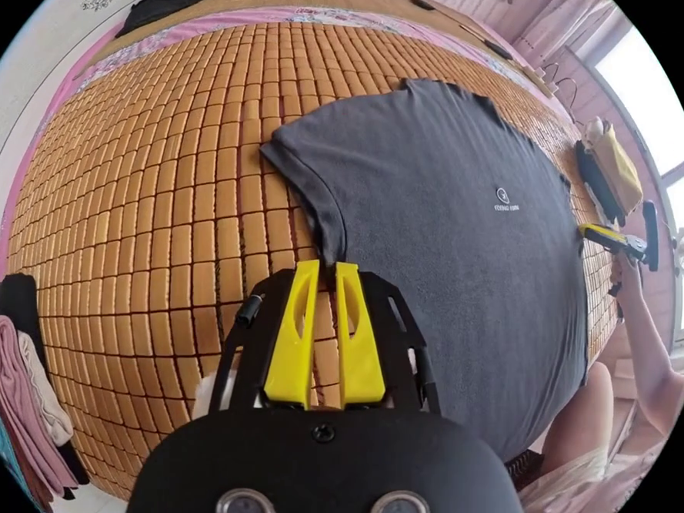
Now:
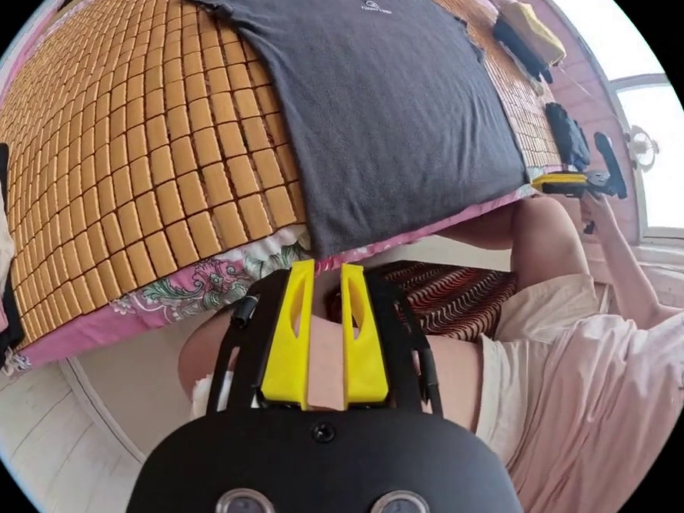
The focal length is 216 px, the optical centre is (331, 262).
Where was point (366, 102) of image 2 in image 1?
[478, 409]
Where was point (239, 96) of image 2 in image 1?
hidden
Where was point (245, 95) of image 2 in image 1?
hidden
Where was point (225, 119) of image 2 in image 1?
hidden
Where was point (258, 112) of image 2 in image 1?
hidden
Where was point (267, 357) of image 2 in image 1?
on the gripper
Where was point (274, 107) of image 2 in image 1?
hidden
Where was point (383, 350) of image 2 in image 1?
on the gripper
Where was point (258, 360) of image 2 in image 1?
on the gripper
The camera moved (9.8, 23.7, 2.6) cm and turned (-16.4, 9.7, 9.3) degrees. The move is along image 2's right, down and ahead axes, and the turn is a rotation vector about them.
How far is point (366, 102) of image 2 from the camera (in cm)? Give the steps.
In image 1: (478, 409)
Lens distortion: too large to triangulate
Depth ≈ 18.7 cm
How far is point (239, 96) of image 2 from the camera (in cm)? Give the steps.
In image 1: hidden, so can't triangulate
Depth ≈ 15.5 cm
